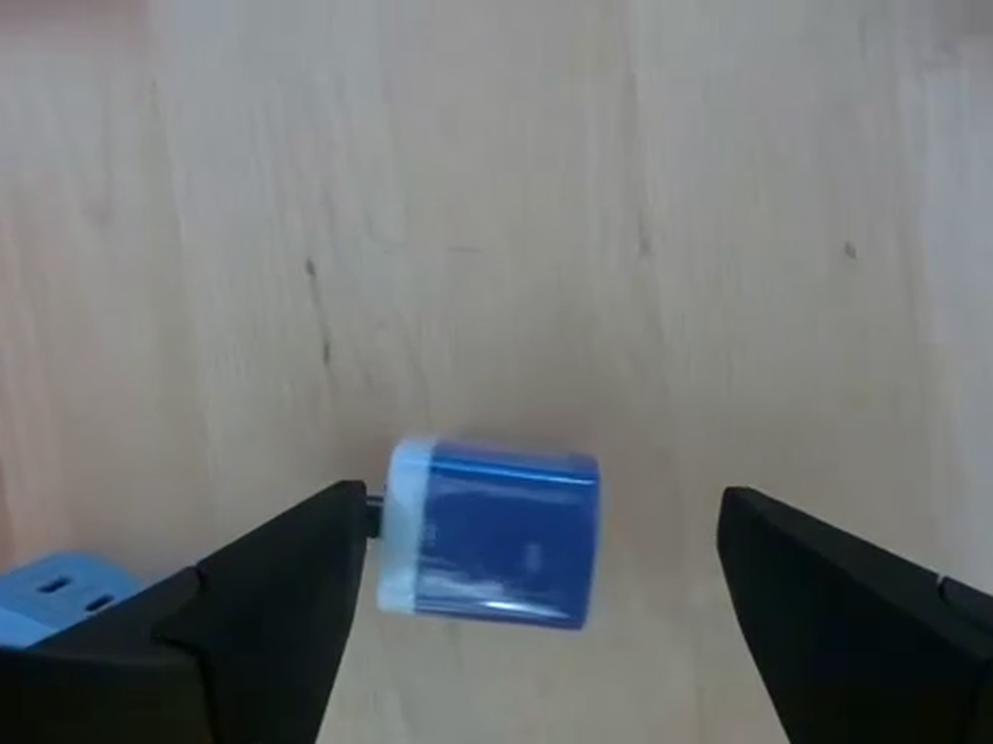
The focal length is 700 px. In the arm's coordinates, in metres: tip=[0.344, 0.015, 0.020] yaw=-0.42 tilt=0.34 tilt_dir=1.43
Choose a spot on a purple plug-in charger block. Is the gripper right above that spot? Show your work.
Purple plug-in charger block: at (492, 507)
Where the gripper would land: (540, 512)
Gap right in the picture ≈ -0.008 m
Gap up in the picture ≈ 0.000 m
Picture right, in the arm's axes = (cos(yaw), sin(yaw)) = (cos(-0.42), sin(-0.42)) = (0.913, -0.408)
Picture up, in the arm's axes = (-sin(yaw), cos(yaw)) = (0.408, 0.913)
Move = gap right × picture right + gap up × picture up = -0.008 × (0.913, -0.408) + 0.000 × (0.408, 0.913) = (-0.007, 0.003) m
Target = tip + move = (0.344, 0.015) + (-0.007, 0.003) = (0.337, 0.018) m
Distance to move = √((-0.007)² + 0.003²) = 0.008 m
Lined up (within 0.02 m)? 0.008 < 0.02, so yes
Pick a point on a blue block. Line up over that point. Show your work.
Blue block: at (37, 599)
Where the gripper would land: (540, 512)
Gap right in the picture ≈ -0.093 m
Gap up in the picture ≈ -0.020 m
Picture right, in the arm's axes = (cos(yaw), sin(yaw)) = (cos(-0.42), sin(-0.42)) = (0.913, -0.408)
Picture up, in the arm's axes = (-sin(yaw), cos(yaw)) = (0.408, 0.913)
Move = gap right × picture right + gap up × picture up = -0.093 × (0.913, -0.408) + (-0.020) × (0.408, 0.913) = (-0.093, 0.020) m
Target = tip + move = (0.344, 0.015) + (-0.093, 0.020) = (0.251, 0.035) m
Distance to move = √((-0.093)² + 0.020²) = 0.095 m
Lined up already (within 0.02 m)? 0.095 ≥ 0.02, so no
